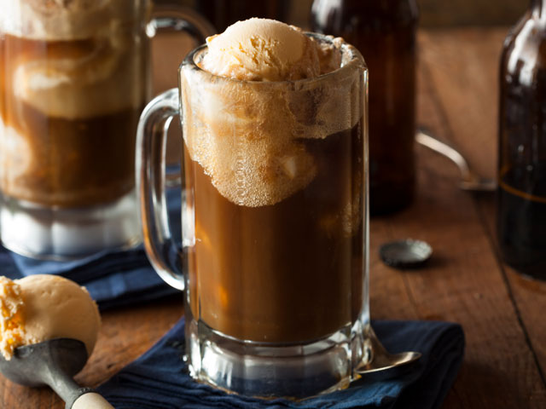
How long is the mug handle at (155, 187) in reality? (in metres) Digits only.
0.097
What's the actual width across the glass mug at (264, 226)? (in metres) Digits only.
0.107
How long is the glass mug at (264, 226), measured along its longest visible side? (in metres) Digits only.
0.150
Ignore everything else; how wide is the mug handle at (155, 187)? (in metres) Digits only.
0.025
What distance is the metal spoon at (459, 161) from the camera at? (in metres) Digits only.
0.934
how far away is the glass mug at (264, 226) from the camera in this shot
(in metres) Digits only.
0.625
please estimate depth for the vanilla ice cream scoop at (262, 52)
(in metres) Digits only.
0.613
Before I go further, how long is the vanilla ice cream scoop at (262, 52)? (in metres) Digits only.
0.051
